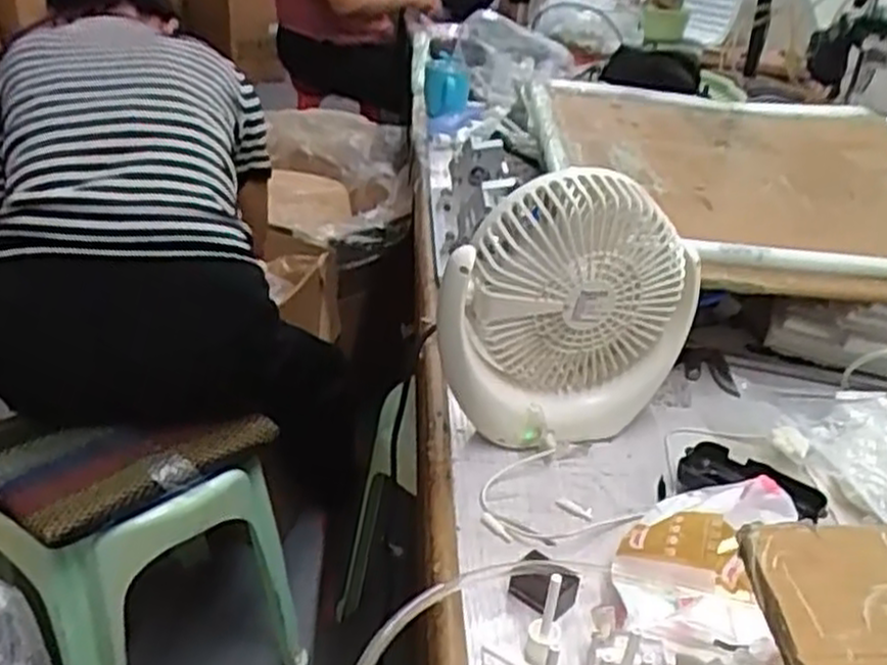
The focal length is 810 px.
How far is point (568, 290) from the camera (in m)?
0.605
